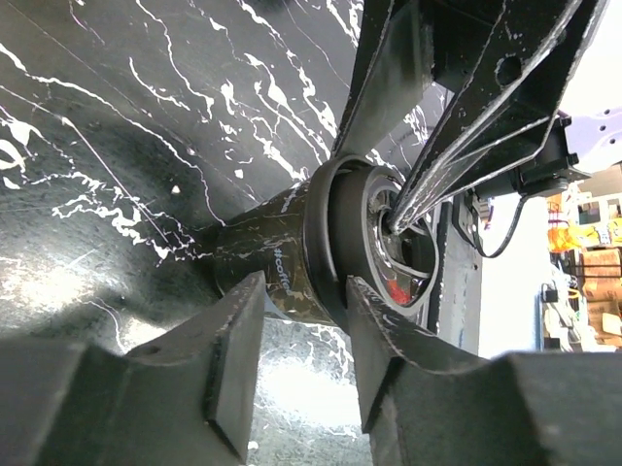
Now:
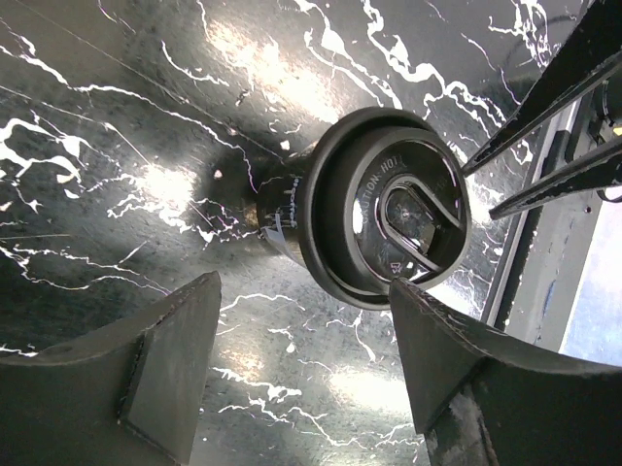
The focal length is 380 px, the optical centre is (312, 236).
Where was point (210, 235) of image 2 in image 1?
[165, 251]
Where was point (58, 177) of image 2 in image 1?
[0, 162]
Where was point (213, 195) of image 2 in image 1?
[170, 210]
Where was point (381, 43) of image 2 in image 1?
[314, 105]
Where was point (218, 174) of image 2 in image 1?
[176, 189]
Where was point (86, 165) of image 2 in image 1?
[34, 155]
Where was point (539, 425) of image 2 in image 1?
on the gripper
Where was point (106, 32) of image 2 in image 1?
[75, 35]
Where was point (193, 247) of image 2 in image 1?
[146, 262]
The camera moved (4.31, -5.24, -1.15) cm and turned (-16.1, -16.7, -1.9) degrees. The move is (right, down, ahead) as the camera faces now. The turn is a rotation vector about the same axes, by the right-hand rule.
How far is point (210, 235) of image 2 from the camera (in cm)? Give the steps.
Same point in image 1: (165, 251)
Lens distortion: small
With the camera's turn undone = (165, 251) rotated by (16.1, 16.7, 1.9) degrees = (282, 141)
Disparity in y = 141 − 235 = -94 px
Pixels from centre = 141 − 236 = -95 px
Depth = (focal length × move down − pixels from centre × move ahead) ÷ disparity = (380 × (-5.24) − (-95) × (-1.15)) ÷ (-94) = (-1991.2 − 109.25) ÷ (-94) = -2100.45 ÷ (-94) = 22.3 cm
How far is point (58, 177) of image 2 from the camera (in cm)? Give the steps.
Same point in image 1: (0, 162)
Lens distortion: small
With the camera's turn undone = (0, 162) rotated by (16.1, 16.7, 1.9) degrees = (138, 57)
Disparity in y = 57 − 177 = -120 px
Pixels from centre = 57 − 236 = -179 px
Depth = (focal length × move down − pixels from centre × move ahead) ÷ disparity = (380 × (-5.24) − (-179) × (-1.15)) ÷ (-120) = (-1991.2 − 205.85) ÷ (-120) = -2197.05 ÷ (-120) = 18.3 cm
